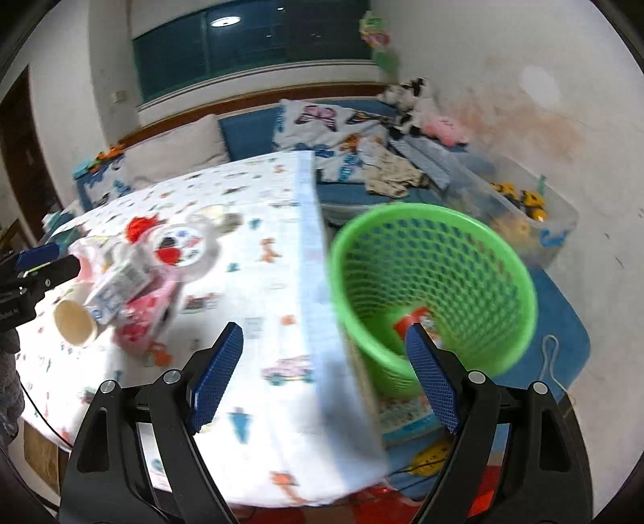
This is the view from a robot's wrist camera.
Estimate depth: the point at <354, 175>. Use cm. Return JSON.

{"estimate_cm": 109.3}

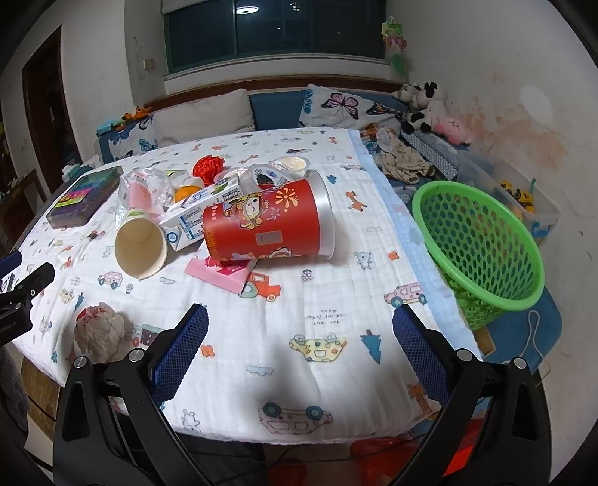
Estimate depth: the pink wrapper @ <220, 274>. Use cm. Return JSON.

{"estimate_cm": 22.6}

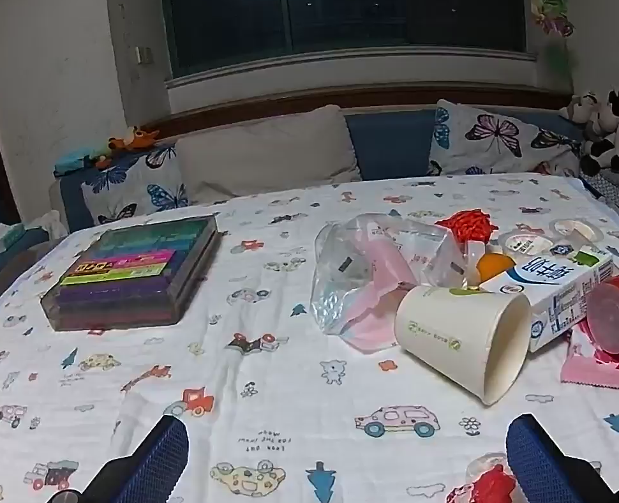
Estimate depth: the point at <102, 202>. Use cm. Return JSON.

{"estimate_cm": 138.6}

